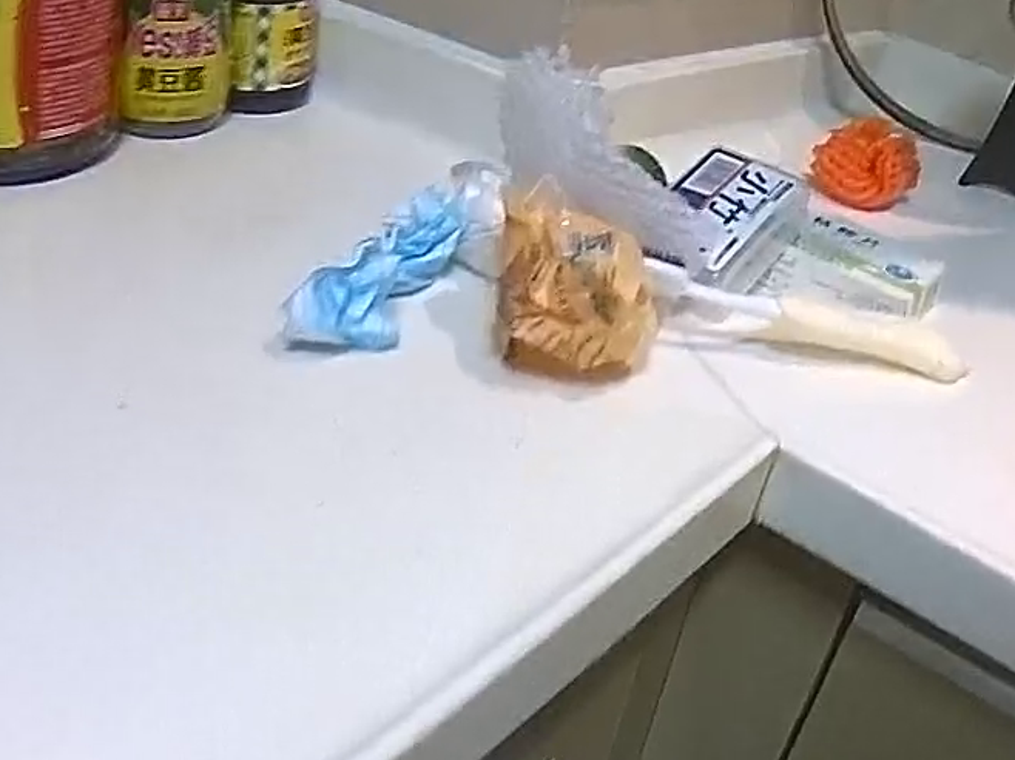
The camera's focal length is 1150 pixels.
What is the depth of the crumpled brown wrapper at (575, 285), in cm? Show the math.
Actual size ≈ 5.9 cm
Edge pixels: (497, 282), (651, 288)
Size in the image = √((651 − 497)² + (288 − 282)²) = 154 px
Depth = focal length × actual size / size in the image = 1150 × 5.9 / 154 = 44.1 cm
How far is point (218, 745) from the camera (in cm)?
28.3
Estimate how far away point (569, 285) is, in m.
0.430
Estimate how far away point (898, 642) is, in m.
0.482
